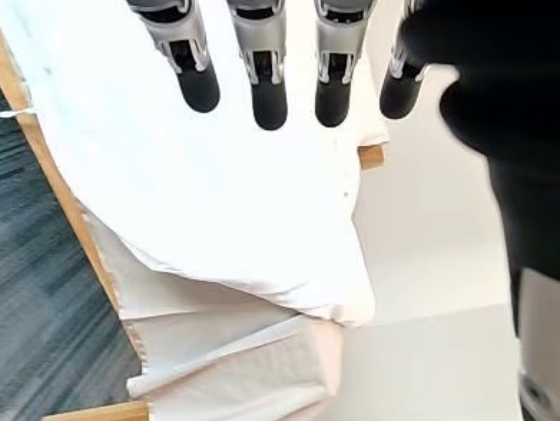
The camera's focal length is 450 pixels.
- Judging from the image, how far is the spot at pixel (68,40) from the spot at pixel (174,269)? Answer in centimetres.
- About 28.6 cm, straight-line.
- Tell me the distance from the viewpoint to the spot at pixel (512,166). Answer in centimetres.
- Its depth is about 5.9 cm.
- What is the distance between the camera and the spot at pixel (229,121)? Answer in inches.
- Roughly 23.5 in.
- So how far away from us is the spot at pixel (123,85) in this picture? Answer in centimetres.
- Looks like 55.8 cm.
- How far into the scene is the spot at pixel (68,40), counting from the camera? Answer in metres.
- It's 0.542 m away.
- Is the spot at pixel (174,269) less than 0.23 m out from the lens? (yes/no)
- no
